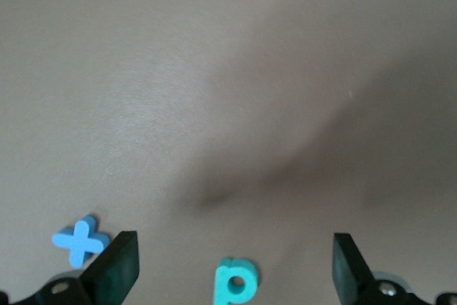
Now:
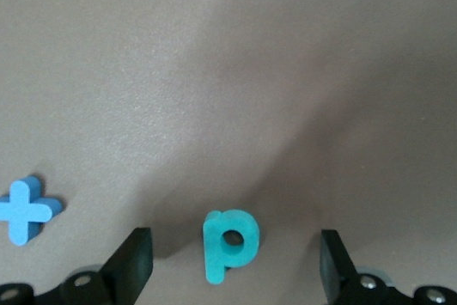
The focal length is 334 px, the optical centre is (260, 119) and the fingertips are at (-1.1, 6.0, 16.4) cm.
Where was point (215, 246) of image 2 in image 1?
[223, 286]
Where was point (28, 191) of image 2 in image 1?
[88, 229]
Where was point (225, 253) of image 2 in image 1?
[230, 292]
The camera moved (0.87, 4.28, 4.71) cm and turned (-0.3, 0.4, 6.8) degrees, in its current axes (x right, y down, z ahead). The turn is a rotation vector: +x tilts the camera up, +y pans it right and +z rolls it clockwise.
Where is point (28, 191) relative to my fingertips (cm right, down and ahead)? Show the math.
Same point in image 1: (88, 229)
Lens distortion: small
With the camera's turn undone = (88, 229) rotated by (0.3, -0.4, -6.8) degrees = (100, 247)
Shift in x = 100 - 28 = 72 px
Pixels from centre = 100 - 260 = -160 px
Depth = (focal length * move right - pixels from centre * move ahead) / shift = (334 * 0.87 - (-160) * 4.71) / 72 = (290.58 - (-753.6)) / 72 = 1044.18 / 72 = 14.5 cm
Right of the camera = (x - centre x) * depth / focal length = (28 - 260) * 14.5 / 334 = -10.1 cm
Down from the camera = (y - centre y) * depth / focal length = (191 - 119) * 14.5 / 334 = 3.1 cm
From the fingertips = (right, down, depth) - fingertips = (-10.1, 3.1, 14.5) - (-1.1, 6.0, 16.4) = (-9.0, -2.9, -1.9) cm
Between the fingers? no
